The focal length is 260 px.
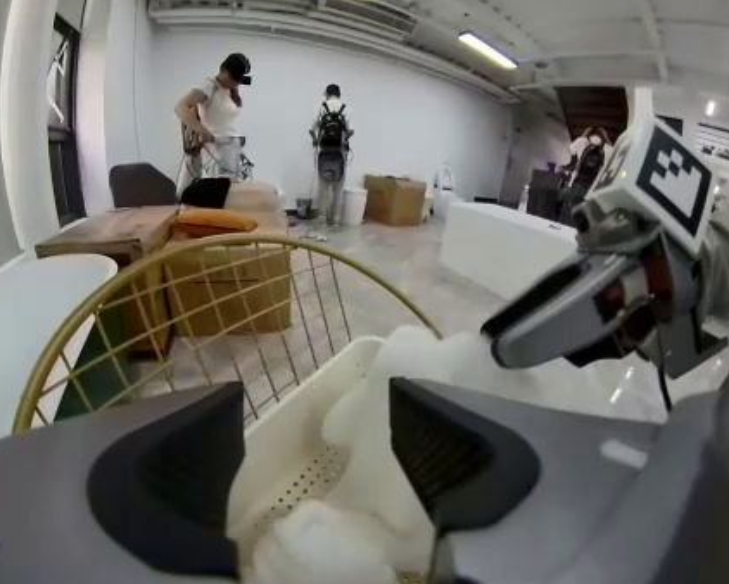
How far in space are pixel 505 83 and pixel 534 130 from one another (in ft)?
4.371

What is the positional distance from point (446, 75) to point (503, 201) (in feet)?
10.511

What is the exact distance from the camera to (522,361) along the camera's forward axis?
0.485ft

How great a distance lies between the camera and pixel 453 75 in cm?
336.3

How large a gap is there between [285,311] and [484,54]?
473.7cm

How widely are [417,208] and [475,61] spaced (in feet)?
9.264

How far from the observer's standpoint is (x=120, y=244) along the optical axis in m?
0.656

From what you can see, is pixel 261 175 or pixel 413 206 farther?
pixel 413 206

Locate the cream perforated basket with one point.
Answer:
[304, 476]

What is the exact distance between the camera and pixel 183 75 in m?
1.892

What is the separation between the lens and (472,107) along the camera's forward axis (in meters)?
4.172

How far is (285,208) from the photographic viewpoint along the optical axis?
3.330 meters

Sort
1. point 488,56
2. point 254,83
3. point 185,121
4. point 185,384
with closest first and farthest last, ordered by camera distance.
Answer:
point 185,384 → point 185,121 → point 254,83 → point 488,56

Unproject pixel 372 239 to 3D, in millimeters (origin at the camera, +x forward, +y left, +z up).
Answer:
(2846, -94, 581)

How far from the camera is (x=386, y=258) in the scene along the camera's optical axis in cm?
236.0

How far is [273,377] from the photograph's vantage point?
38.63 inches

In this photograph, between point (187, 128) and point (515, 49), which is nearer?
point (187, 128)

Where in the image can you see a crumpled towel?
(320, 581)

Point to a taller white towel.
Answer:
(367,391)

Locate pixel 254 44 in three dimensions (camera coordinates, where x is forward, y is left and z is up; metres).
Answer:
(2.107, 1.212, 3.004)
